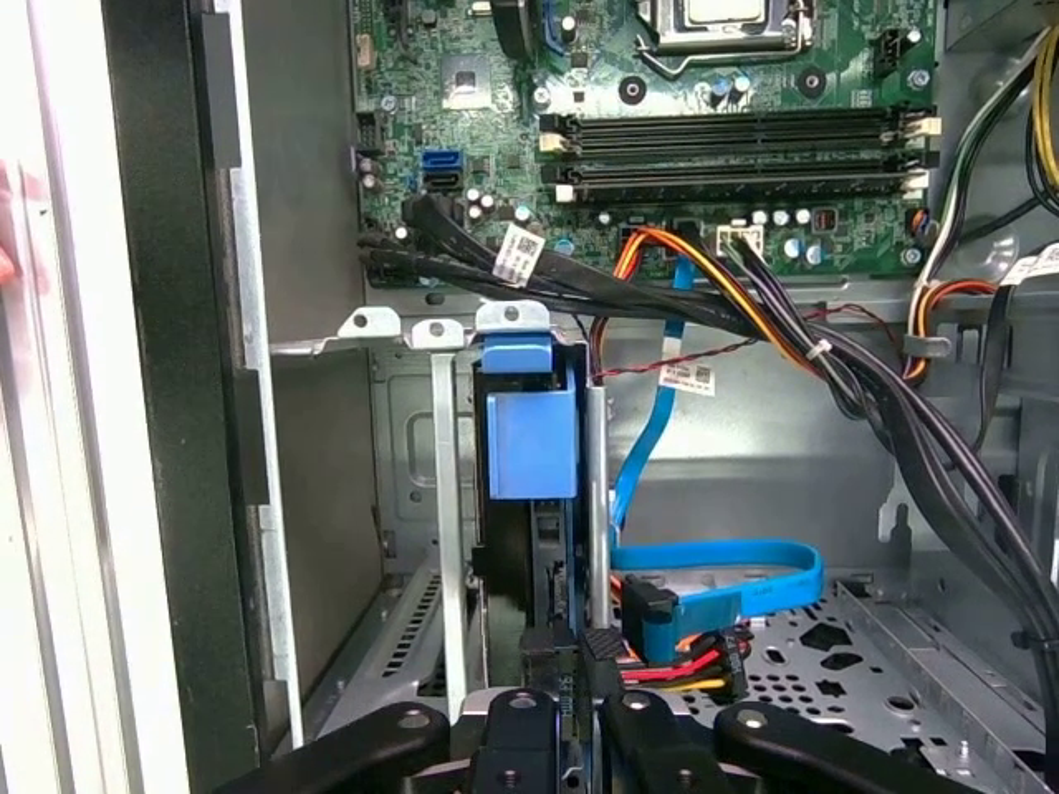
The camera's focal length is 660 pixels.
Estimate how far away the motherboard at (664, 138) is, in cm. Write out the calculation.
Real size ≈ 24.0 cm
Edge pixels: (356, 138), (937, 138)
Apparent size = 937 − 356 = 581 px
Depth = focal length × real size ÷ apparent size = 660 × 24.0 ÷ 581 = 27.3 cm
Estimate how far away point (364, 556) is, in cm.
28.8
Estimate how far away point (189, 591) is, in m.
0.15
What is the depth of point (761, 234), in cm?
26.3
